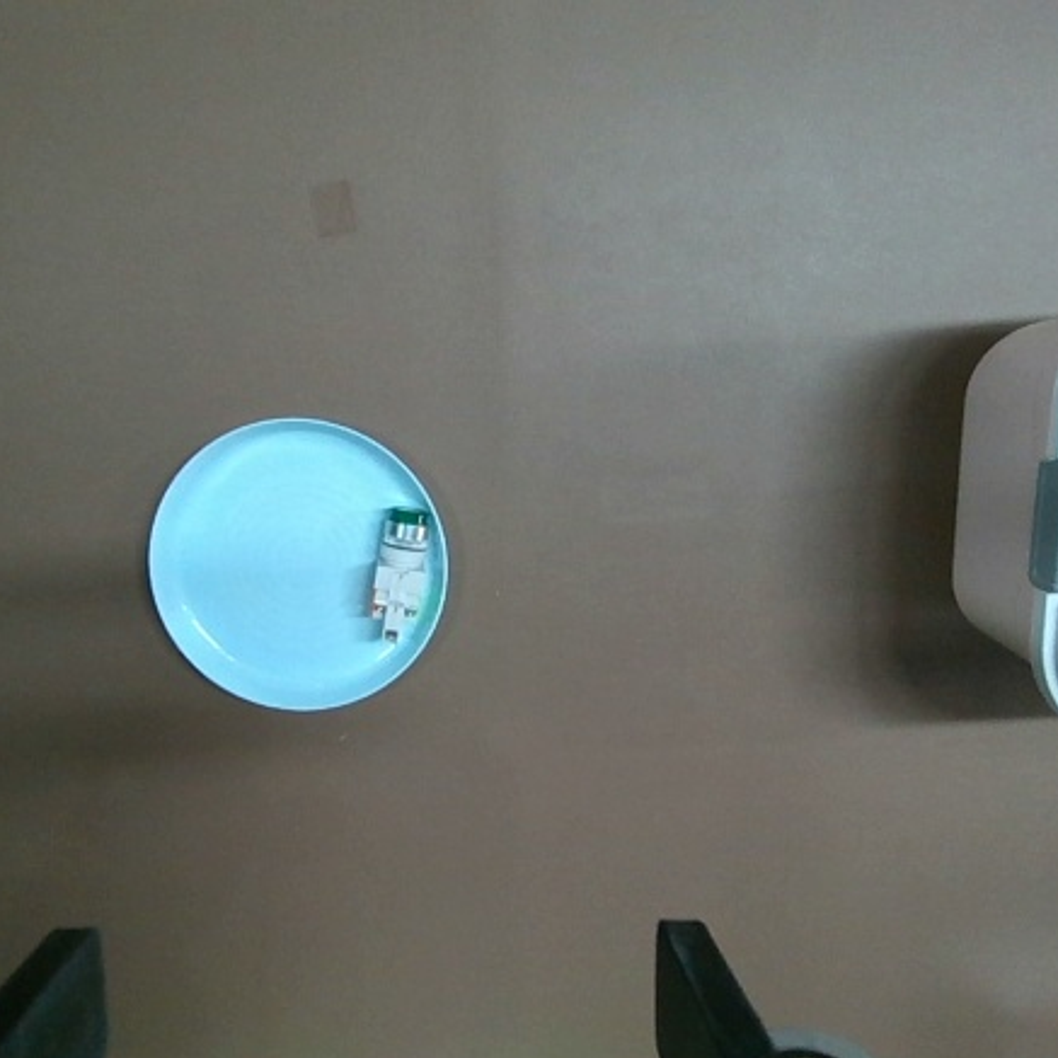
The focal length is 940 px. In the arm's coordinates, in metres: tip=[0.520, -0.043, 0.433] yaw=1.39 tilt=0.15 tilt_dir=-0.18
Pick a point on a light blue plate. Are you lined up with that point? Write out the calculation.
Light blue plate: at (267, 533)
Where the gripper would land: (427, 533)
Offset right in the image ~ -0.100 m
Offset up in the image ~ -0.002 m
Image right, in the arm's axes = (cos(yaw), sin(yaw)) = (cos(1.39), sin(1.39)) = (0.180, 0.984)
Image up, in the arm's axes = (-sin(yaw), cos(yaw)) = (-0.984, 0.180)
Move = offset right * image right + offset up * image up = -0.100 * (0.180, 0.984) + (-0.002) * (-0.984, 0.180) = (-0.016, -0.099) m
Goal = tip + move = (0.520, -0.043) + (-0.016, -0.099) = (0.504, -0.142) m
Length of the move = sqrt((-0.016)**2 + (-0.099)**2) = 0.100 m
Lined up (within 0.02 m)? 0.100 >= 0.02, so no
